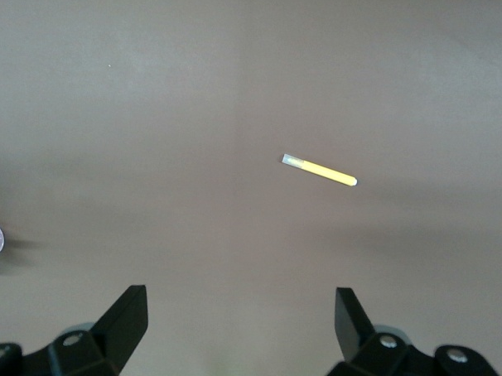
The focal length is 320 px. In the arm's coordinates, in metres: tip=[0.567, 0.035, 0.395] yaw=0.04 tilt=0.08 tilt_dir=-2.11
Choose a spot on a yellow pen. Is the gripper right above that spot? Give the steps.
Yellow pen: pixel (320, 171)
Spot straight below the gripper: (267, 172)
Offset right in the picture ≈ 0.090 m
Offset up in the picture ≈ 0.000 m
Picture right, in the arm's axes = (cos(yaw), sin(yaw)) = (cos(0.04), sin(0.04)) = (0.999, 0.040)
Picture up, in the arm's axes = (-sin(yaw), cos(yaw)) = (-0.040, 0.999)
Move = offset right × picture right + offset up × picture up = 0.090 × (0.999, 0.040) + 0.000 × (-0.040, 0.999) = (0.090, 0.004) m
Target = tip + move = (0.567, 0.035) + (0.090, 0.004) = (0.657, 0.039) m
Distance to move = √(0.090² + 0.004²) = 0.090 m
Lined up (within 0.02 m)? 0.090 ≥ 0.02, so no
